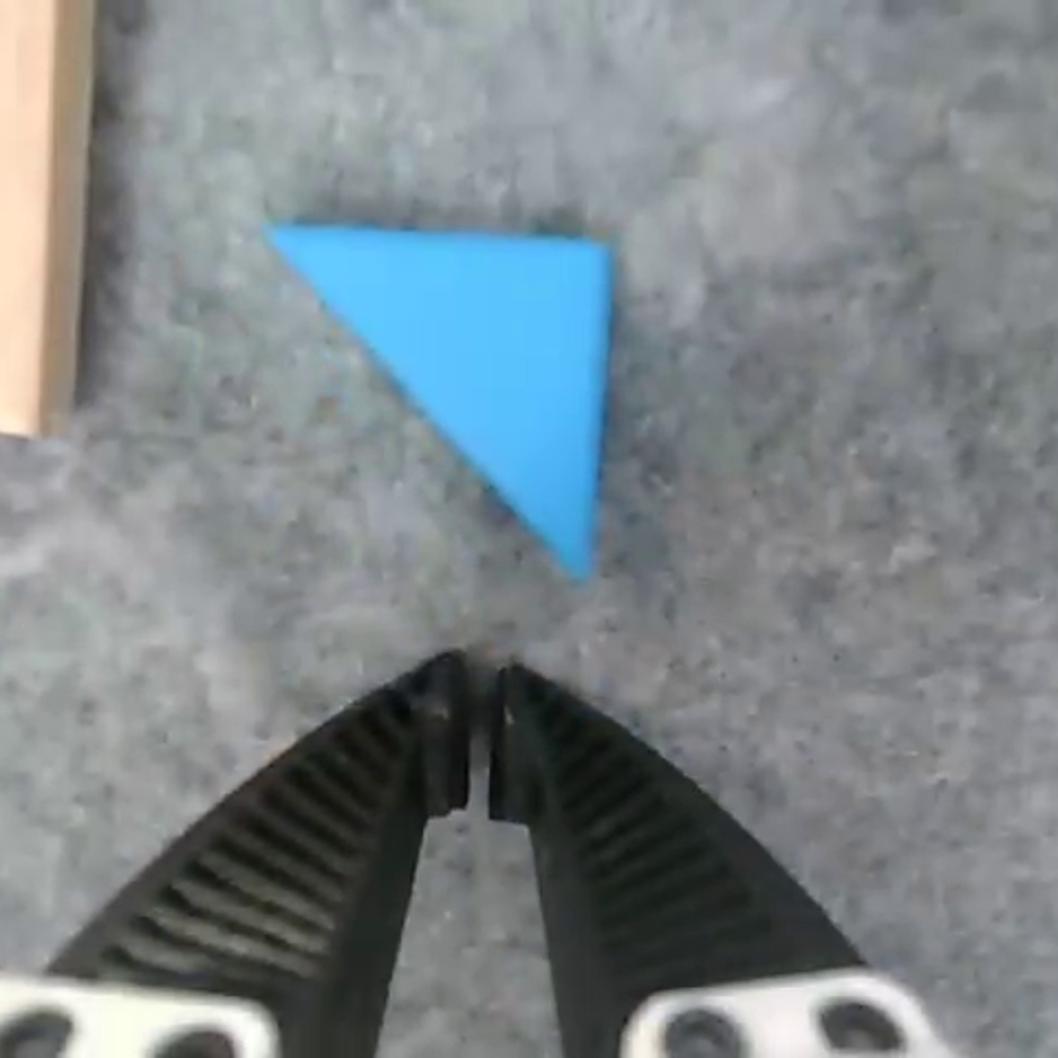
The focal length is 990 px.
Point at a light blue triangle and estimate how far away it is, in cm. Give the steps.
Location: (481, 366)
Opposite edges: (421, 407), (602, 243)
Size in the image = √((602 − 421)² + (407 − 243)²) = 244 px
Real size ≈ 2.4 cm
Distance from the camera = focal length × real size ÷ size in the image = 990 × 2.4 ÷ 244 = 9.7 cm
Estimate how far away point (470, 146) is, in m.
0.103
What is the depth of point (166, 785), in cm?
12.0
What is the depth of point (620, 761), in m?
0.104
